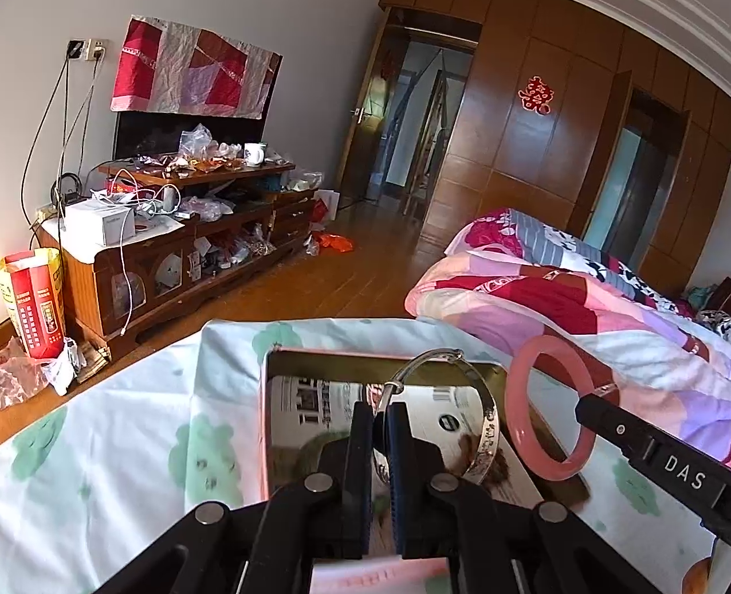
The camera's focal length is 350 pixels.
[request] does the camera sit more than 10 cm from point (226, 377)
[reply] yes
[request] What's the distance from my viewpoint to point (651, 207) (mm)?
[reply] 2255 mm
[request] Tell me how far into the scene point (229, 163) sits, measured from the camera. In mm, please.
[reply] 1193 mm
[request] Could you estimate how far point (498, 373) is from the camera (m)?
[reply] 0.282 m
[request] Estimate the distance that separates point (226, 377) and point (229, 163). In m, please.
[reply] 1.181 m
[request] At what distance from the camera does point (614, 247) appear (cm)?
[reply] 296.4 cm
